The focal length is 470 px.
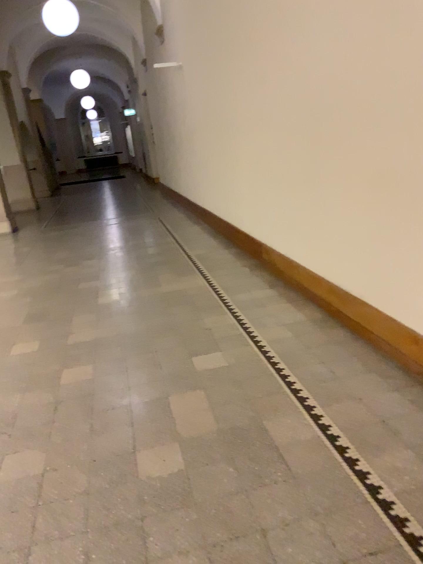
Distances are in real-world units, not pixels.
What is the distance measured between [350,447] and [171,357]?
1.32 meters

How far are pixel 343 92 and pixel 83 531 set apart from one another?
254cm

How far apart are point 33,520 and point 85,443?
1.50 ft

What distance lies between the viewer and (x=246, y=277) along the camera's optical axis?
440 cm

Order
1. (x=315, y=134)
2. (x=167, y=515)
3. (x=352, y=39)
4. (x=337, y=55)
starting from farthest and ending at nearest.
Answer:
(x=315, y=134)
(x=337, y=55)
(x=352, y=39)
(x=167, y=515)

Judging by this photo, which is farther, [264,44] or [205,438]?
[264,44]

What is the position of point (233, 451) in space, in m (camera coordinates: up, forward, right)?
(-0.76, 2.02, 0.10)

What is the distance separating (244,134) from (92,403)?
10.2 ft

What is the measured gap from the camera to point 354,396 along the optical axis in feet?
7.58

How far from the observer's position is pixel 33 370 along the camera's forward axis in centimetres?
300

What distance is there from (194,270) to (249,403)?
2.48 m

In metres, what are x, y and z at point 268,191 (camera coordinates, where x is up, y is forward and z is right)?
(0.76, 4.24, 0.53)

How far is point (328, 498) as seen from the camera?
1.71 metres

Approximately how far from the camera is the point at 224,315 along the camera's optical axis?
11.6 feet

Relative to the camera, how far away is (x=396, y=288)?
2520mm

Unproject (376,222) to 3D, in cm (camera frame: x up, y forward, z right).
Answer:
(30, 260, 92)

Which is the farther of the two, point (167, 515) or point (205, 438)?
point (205, 438)

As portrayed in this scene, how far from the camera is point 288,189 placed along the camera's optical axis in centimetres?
379

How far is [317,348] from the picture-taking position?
9.38 ft

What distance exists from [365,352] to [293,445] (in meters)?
0.96

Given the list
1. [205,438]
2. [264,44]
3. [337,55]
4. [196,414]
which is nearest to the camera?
[205,438]

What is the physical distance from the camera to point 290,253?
13.1ft

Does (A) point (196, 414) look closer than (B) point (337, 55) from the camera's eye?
Yes
